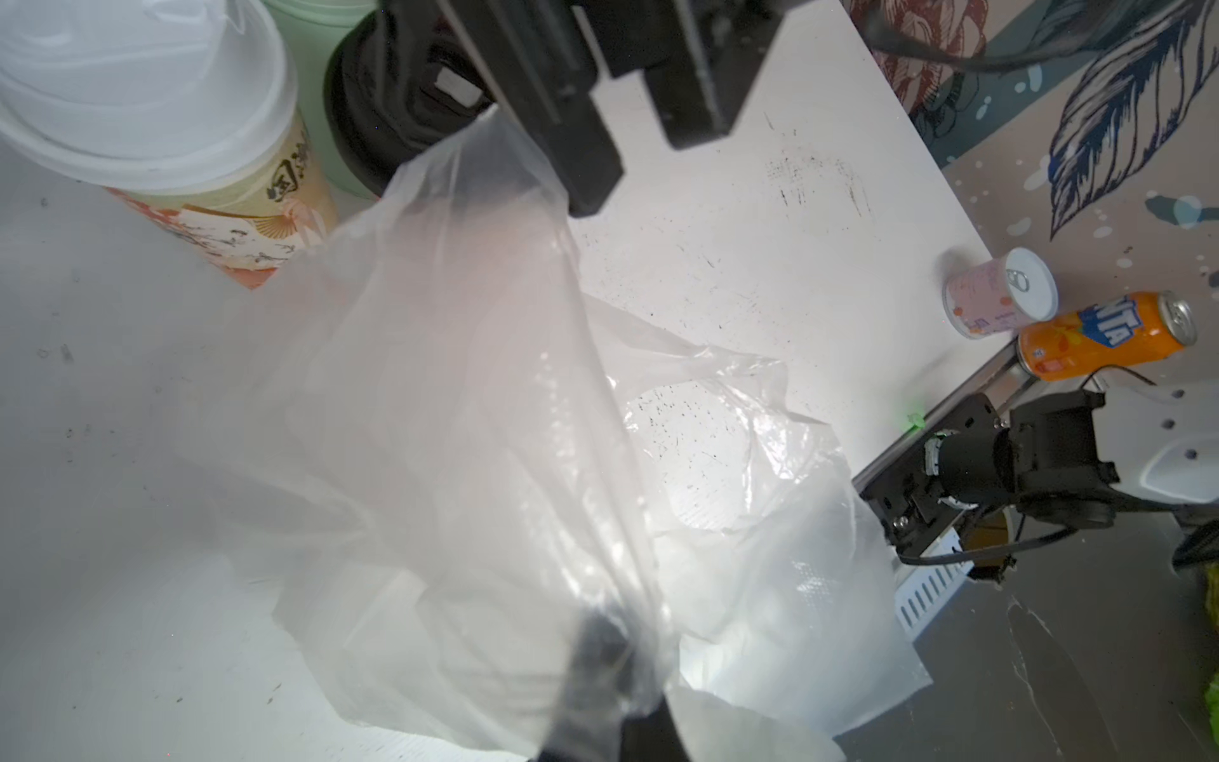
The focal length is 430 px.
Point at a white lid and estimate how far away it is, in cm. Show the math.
Location: (1030, 279)
Edge pixels: (1017, 248), (1044, 320)
Span in pixels = sqrt((1044 - 1017)^2 + (320 - 248)^2) = 77 px
True span ≈ 7.5 cm
Distance = focal length * true span / span in pixels = 430 * 7.5 / 77 = 41.9 cm
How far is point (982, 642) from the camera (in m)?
0.395
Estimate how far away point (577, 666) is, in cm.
7.4
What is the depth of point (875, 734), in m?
0.345
